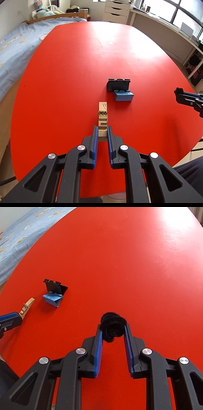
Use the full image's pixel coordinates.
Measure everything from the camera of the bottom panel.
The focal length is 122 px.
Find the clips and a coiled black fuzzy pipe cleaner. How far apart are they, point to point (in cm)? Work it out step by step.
Clips: at (53, 293), depth ≈ 19.2 cm
Coiled black fuzzy pipe cleaner: at (113, 326), depth ≈ 11.4 cm
Offset in the image plane ≈ 10.6 cm
Depth offset = 19.2 − 11.4 = 7.8 cm
Straight-line distance = √(offset in the image plane² + depth offset²) = √(10.6² + 7.8²) = 13.2 cm
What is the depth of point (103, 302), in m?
0.177
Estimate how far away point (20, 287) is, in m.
0.227
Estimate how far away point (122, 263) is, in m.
0.209
